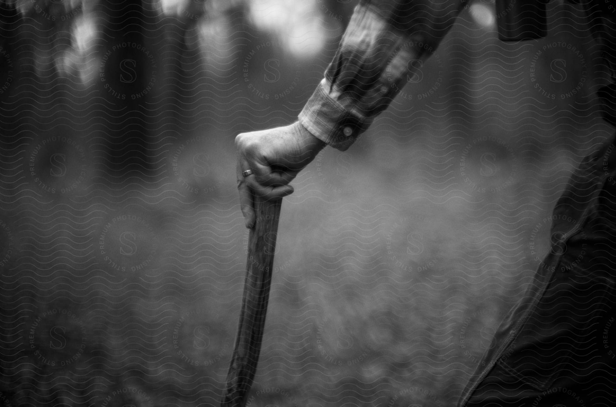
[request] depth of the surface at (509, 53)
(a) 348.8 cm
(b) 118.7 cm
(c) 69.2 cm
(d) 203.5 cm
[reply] (b)
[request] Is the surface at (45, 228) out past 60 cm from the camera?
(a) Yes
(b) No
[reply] (a)
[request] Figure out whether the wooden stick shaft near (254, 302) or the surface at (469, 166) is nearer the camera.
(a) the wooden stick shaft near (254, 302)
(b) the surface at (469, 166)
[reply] (a)
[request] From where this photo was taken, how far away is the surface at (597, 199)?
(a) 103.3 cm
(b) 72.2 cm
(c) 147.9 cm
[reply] (a)
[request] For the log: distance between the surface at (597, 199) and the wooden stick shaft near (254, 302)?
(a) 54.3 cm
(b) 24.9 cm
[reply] (a)
